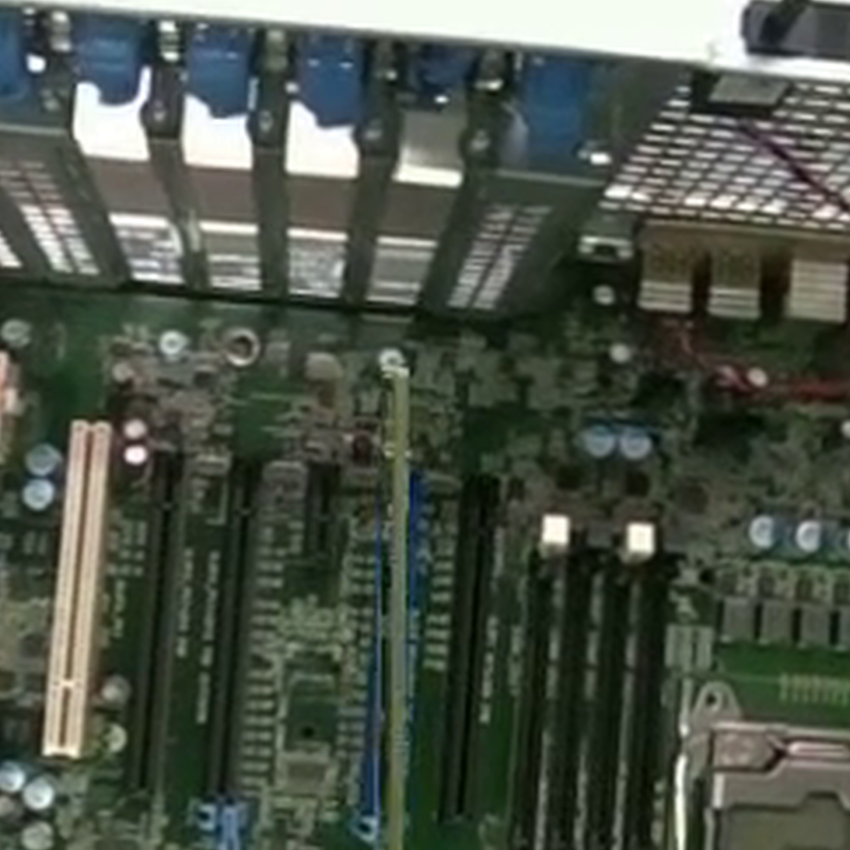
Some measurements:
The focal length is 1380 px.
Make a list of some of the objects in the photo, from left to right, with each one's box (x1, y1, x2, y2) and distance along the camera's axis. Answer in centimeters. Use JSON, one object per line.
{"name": "blue plastic part", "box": [73, 14, 147, 105], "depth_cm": 24.4}
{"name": "black memory slot", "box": [129, 451, 185, 794], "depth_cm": 35.4}
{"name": "blue plastic part", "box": [189, 24, 255, 119], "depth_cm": 24.3}
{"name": "black memory slot", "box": [203, 458, 262, 801], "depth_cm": 35.9}
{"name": "blue plastic part", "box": [297, 35, 364, 129], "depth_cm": 24.4}
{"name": "blue plastic part", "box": [413, 45, 479, 105], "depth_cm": 25.0}
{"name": "black memory slot", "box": [437, 476, 500, 822], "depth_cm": 35.5}
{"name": "blue plastic part", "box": [518, 56, 595, 161], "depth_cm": 24.4}

